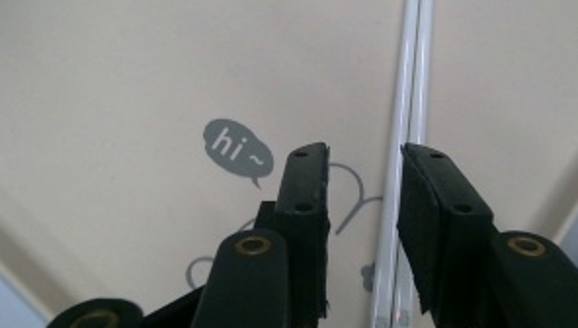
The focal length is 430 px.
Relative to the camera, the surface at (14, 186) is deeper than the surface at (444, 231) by 100mm.
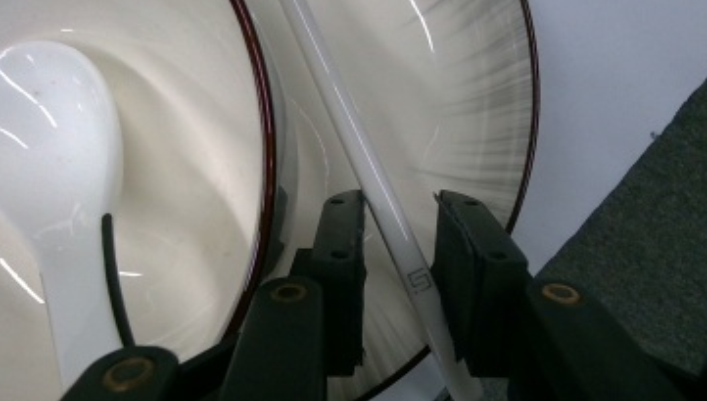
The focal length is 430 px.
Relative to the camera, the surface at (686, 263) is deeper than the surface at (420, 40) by 603mm.
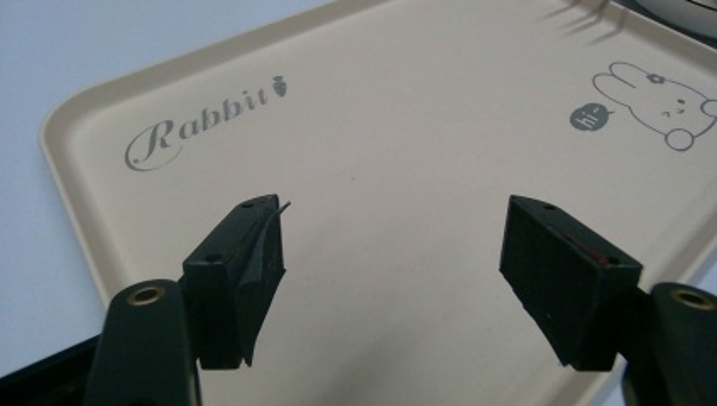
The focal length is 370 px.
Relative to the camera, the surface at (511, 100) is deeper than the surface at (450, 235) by 56mm.
